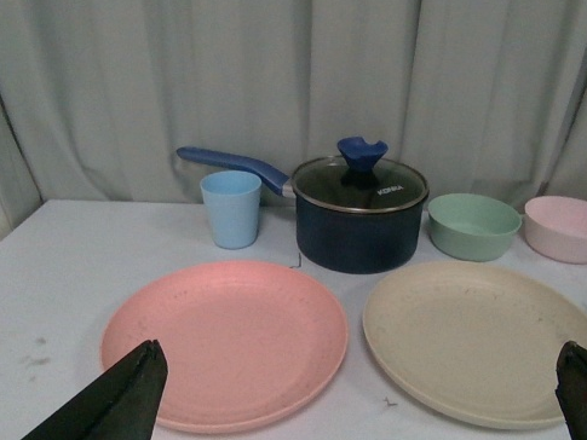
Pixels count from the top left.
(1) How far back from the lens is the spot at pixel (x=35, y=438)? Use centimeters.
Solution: 7.0
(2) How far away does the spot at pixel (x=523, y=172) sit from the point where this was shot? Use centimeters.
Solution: 67.9
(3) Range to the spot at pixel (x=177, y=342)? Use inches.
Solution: 18.5
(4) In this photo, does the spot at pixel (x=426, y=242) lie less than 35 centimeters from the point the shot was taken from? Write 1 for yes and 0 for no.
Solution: 0
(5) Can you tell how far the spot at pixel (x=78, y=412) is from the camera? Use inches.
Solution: 3.0
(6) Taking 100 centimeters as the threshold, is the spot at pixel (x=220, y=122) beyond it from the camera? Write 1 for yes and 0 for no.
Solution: 0
